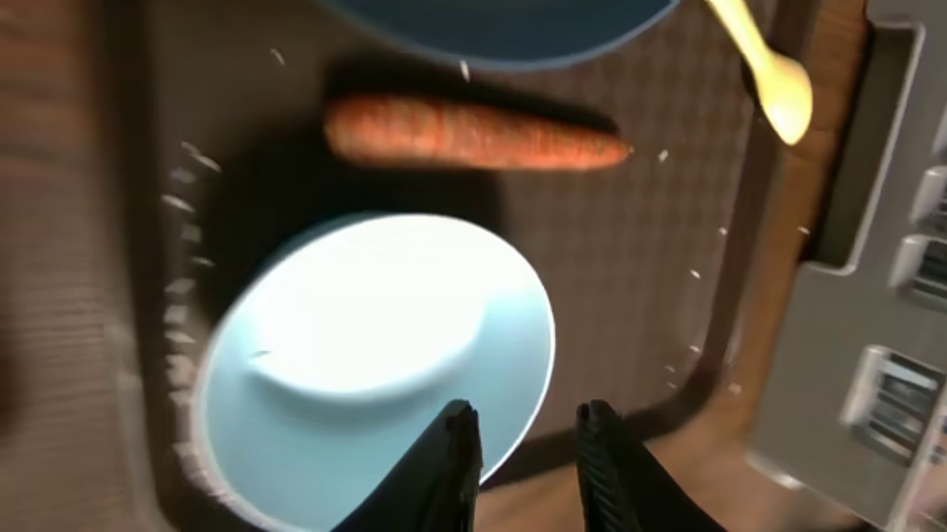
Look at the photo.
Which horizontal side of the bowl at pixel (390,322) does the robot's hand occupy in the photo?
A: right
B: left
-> A
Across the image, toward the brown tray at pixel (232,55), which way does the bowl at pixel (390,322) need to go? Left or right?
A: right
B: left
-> B
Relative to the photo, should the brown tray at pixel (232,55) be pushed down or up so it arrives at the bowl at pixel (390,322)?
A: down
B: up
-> A
